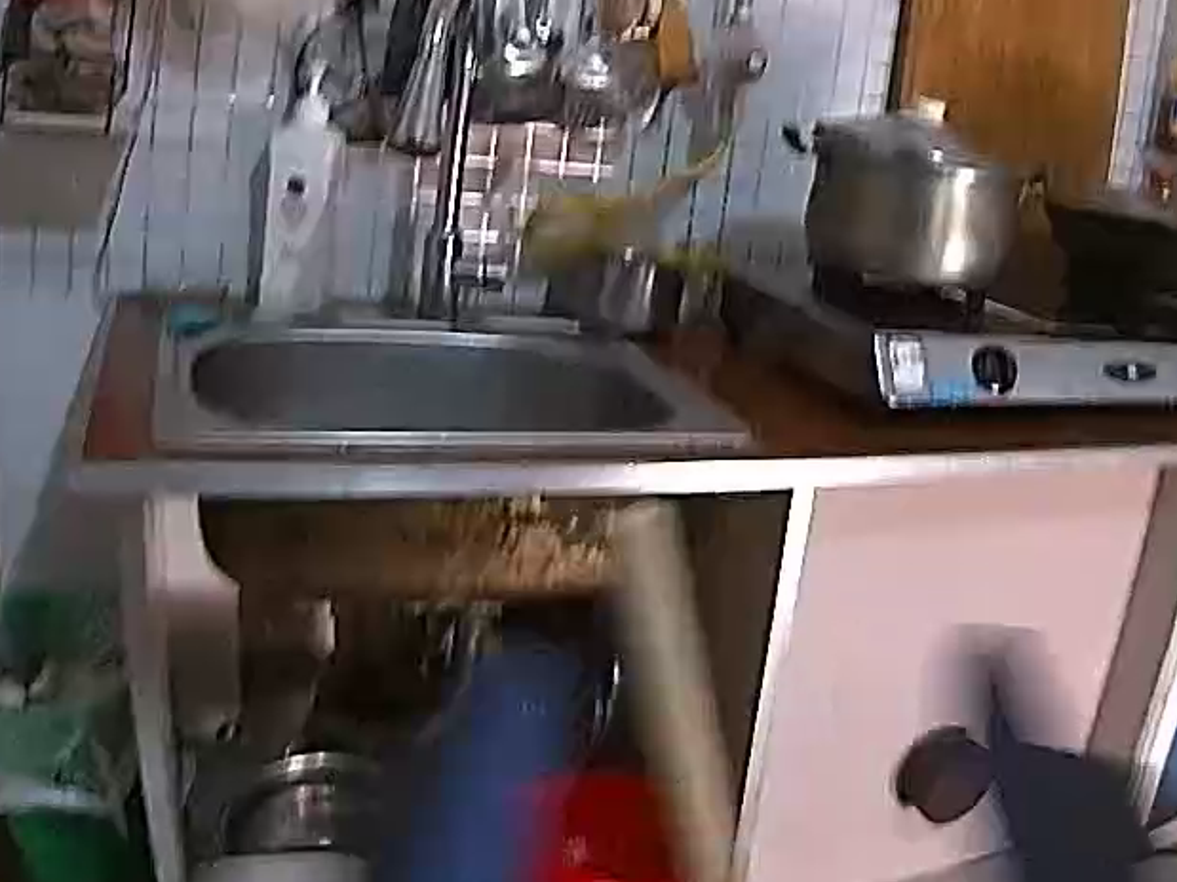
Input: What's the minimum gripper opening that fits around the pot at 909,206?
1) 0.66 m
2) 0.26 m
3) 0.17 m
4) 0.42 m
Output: 2) 0.26 m
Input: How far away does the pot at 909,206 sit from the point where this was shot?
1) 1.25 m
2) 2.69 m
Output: 1) 1.25 m
